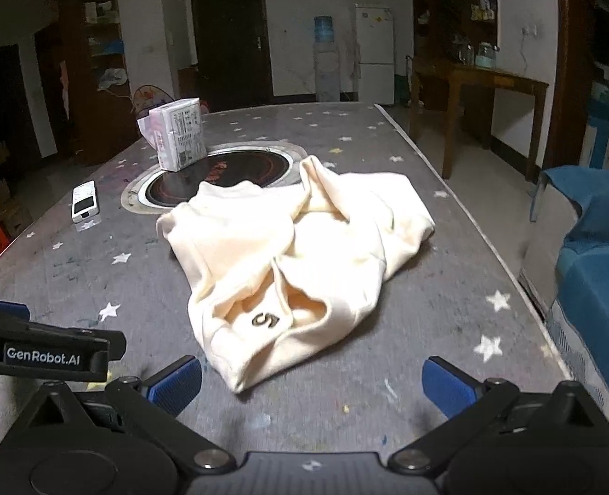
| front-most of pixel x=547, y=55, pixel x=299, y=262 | pixel x=299, y=262 |
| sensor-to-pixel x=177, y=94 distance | 3.8 m |
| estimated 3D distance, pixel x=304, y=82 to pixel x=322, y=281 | 4.9 m |
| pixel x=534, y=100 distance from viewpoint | 1.9 m |
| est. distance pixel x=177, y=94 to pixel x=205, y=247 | 4.3 m |
